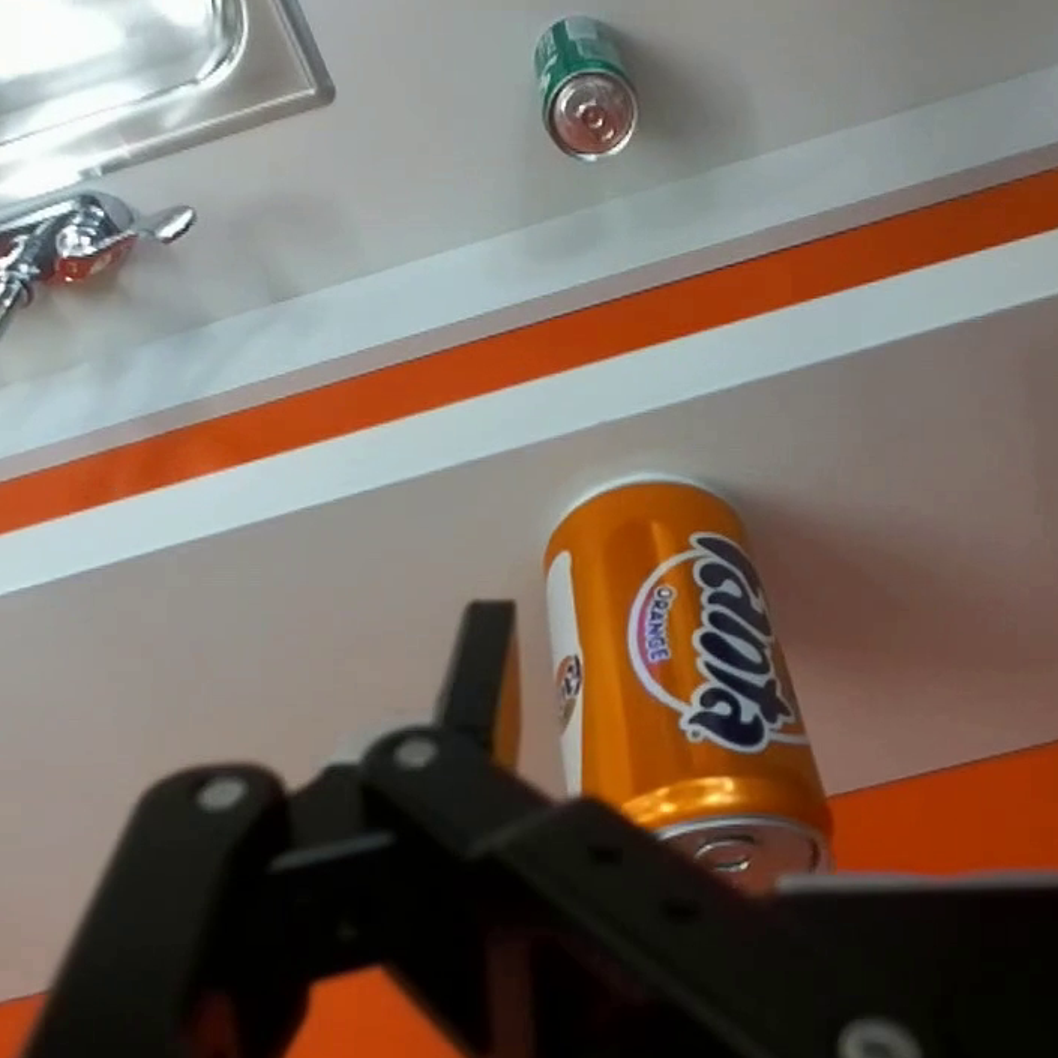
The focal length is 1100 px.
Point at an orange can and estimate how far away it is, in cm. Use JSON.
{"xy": [688, 746], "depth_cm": 22.7}
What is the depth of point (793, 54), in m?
0.728
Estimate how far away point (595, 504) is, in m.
0.287
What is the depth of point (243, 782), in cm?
10.9
